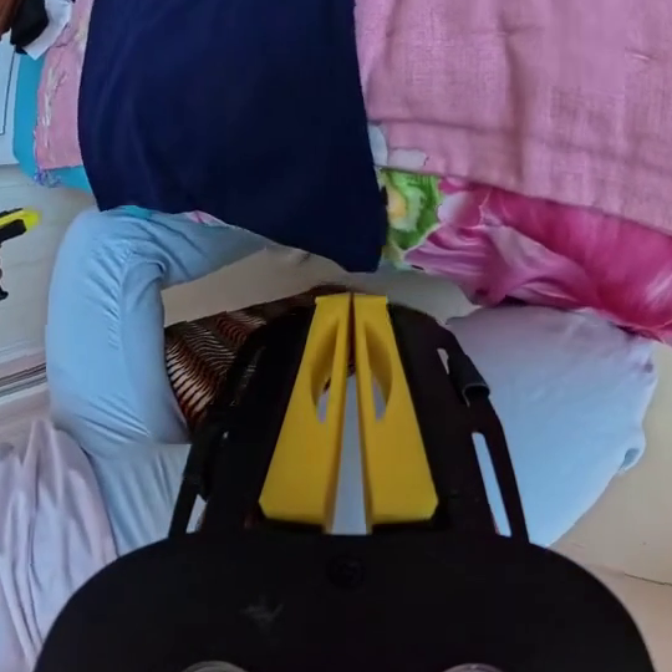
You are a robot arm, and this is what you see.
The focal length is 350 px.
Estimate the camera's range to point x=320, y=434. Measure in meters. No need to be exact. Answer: 0.07m.
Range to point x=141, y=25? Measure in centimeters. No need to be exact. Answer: 20cm.
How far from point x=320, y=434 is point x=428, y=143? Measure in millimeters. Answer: 127mm.
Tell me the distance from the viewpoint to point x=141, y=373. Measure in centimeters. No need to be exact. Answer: 37cm.
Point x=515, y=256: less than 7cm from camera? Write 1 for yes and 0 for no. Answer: 0
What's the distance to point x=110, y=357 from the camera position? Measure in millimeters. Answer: 357mm.
